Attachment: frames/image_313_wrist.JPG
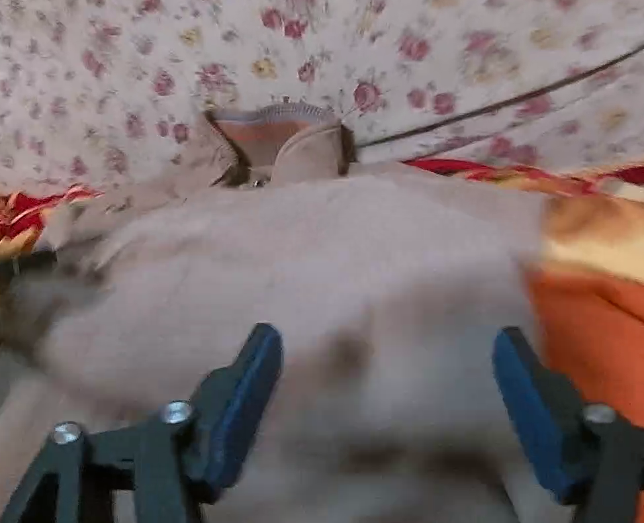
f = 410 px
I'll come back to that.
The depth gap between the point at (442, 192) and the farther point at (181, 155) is 0.13 meters.
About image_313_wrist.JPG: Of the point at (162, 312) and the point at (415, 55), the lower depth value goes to the point at (162, 312).
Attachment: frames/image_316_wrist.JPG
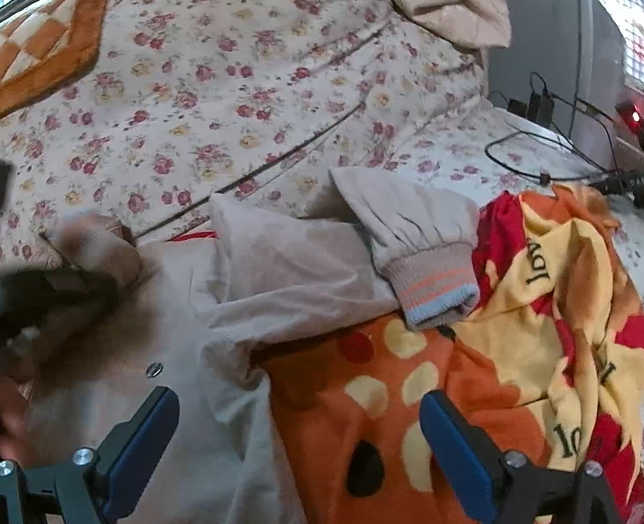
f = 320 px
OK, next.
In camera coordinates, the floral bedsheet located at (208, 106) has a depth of 0.39 meters.
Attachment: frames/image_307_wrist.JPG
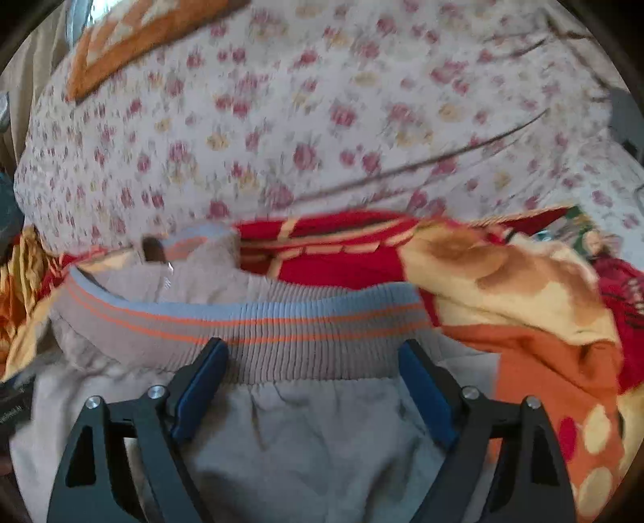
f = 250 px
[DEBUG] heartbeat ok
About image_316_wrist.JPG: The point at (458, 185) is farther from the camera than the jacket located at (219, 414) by 0.20 meters.
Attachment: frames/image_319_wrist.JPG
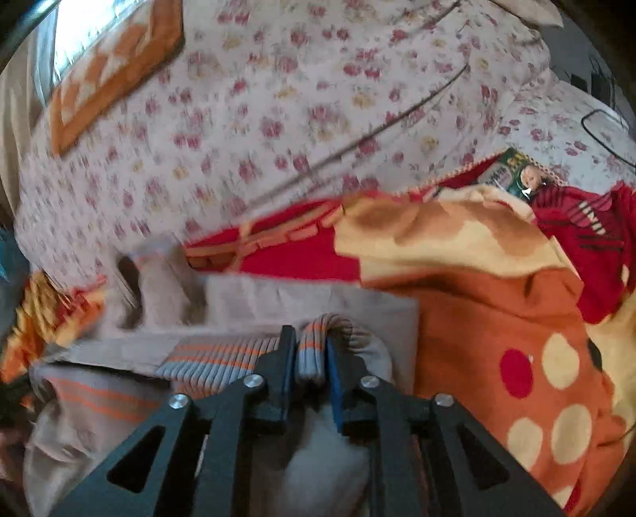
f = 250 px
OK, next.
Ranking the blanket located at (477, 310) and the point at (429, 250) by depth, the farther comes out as the point at (429, 250).
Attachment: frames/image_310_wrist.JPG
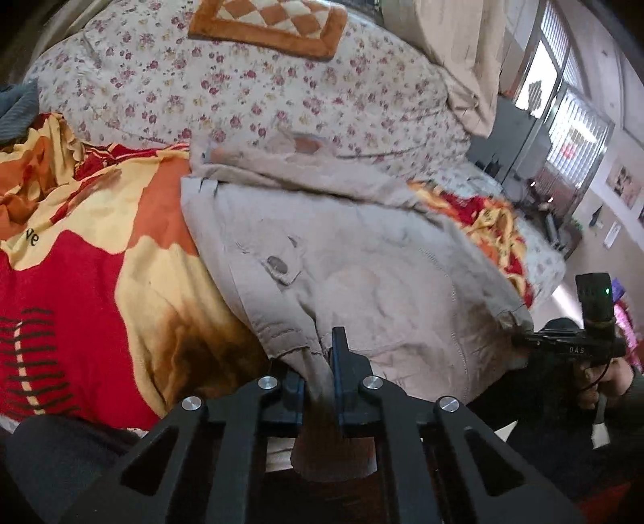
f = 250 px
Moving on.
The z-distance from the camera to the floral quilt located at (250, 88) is 0.42 meters.
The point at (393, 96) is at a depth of 0.59 meters.
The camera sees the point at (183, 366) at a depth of 0.13 meters.
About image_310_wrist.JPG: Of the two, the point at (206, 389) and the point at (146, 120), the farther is the point at (146, 120).
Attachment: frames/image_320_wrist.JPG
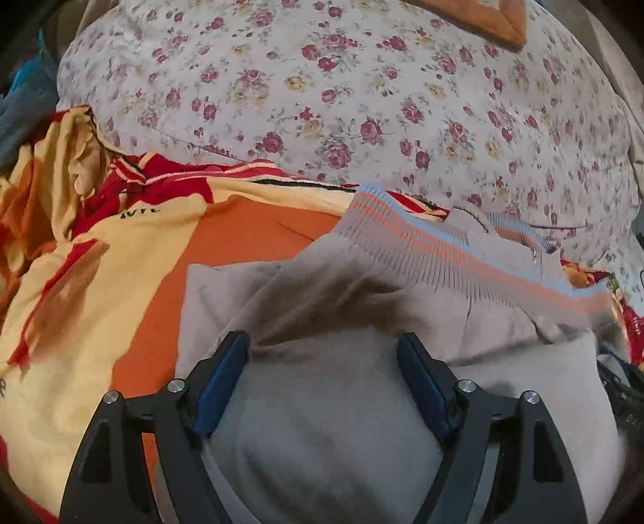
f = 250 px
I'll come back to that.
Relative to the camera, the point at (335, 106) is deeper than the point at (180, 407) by 0.16 meters.
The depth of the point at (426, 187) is 0.25 meters.
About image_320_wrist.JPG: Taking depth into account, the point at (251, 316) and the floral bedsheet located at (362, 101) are 0.24 meters apart.
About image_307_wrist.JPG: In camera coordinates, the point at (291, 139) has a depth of 0.22 meters.
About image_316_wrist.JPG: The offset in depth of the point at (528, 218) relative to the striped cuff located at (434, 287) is 0.03 meters.
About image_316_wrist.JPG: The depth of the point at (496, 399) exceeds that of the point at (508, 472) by 0.10 meters.
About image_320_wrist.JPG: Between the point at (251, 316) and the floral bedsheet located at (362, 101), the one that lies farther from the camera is the floral bedsheet located at (362, 101).
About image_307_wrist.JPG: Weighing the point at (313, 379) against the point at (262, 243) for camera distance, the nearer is the point at (313, 379).
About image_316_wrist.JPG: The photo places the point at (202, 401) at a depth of 0.16 meters.
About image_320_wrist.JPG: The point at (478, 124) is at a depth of 0.22 meters.
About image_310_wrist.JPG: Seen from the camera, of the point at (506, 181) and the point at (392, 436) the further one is the point at (506, 181).
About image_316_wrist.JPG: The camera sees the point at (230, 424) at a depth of 0.14 meters.
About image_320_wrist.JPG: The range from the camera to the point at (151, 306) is 0.12 meters.
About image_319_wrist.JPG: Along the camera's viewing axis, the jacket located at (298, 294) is 0.18 meters out.
